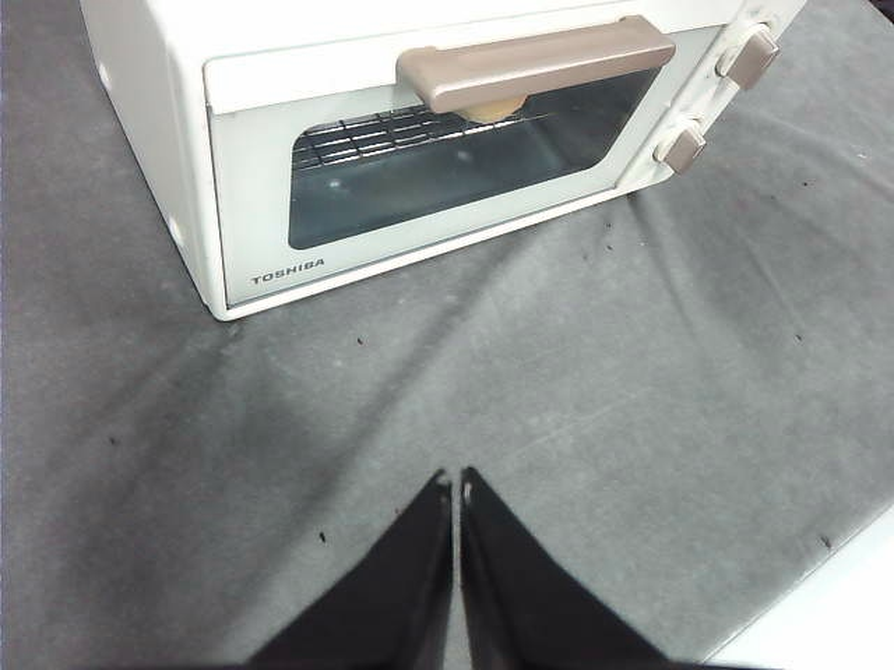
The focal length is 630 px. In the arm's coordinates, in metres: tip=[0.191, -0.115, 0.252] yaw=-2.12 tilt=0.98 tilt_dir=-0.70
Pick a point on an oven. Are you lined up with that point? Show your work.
Oven: pixel (155, 84)
Where the gripper would land, going straight down: (359, 661)
Gap right in the image ≈ -0.109 m
Gap up in the image ≈ 0.177 m
Image right, in the arm's axes = (cos(yaw), sin(yaw)) = (cos(-2.12), sin(-2.12)) = (-0.522, -0.853)
Image up, in the arm's axes = (-sin(yaw), cos(yaw)) = (0.853, -0.522)
Move = gap right × image right + gap up × image up = -0.109 × (-0.522, -0.853) + 0.177 × (0.853, -0.522) = (0.208, 0.001) m
Goal = tip + move = (0.191, -0.115) + (0.208, 0.001) = (0.399, -0.114) m
Distance to move = √(0.208² + 0.001²) = 0.208 m
Lined up (within 0.02 m)? 0.208 ≥ 0.02, so no
